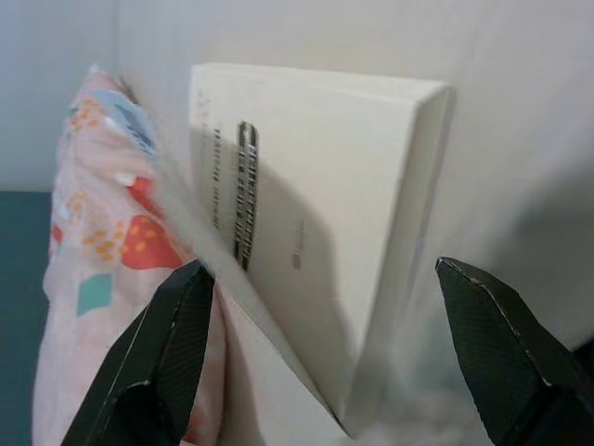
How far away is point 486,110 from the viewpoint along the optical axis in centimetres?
8.8

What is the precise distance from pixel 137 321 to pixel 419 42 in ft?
0.310

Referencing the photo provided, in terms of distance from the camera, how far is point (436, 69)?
0.311ft

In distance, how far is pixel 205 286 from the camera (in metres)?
0.098

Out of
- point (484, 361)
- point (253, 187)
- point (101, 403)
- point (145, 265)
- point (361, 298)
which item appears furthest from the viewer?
point (145, 265)

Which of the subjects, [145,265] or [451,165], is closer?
[451,165]

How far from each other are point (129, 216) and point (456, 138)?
1.079 ft

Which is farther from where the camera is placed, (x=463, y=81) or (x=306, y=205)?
(x=306, y=205)

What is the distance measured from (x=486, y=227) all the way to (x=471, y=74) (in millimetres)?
38

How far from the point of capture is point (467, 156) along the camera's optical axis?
9.3 centimetres

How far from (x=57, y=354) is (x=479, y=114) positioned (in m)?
0.273

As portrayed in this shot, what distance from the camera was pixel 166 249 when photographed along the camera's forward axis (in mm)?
330

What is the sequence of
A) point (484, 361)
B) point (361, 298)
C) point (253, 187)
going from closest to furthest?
point (484, 361), point (361, 298), point (253, 187)

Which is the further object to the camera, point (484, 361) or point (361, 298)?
point (361, 298)

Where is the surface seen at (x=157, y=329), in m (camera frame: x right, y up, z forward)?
(-0.027, -0.022, 0.075)

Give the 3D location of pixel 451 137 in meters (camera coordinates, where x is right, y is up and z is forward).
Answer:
(0.039, 0.020, 0.093)

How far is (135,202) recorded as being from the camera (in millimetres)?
376

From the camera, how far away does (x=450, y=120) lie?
0.093 metres

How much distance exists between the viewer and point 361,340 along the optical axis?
113 mm

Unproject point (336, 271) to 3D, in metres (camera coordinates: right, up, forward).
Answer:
(0.012, -0.016, 0.116)

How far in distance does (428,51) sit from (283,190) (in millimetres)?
63

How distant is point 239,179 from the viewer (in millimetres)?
162
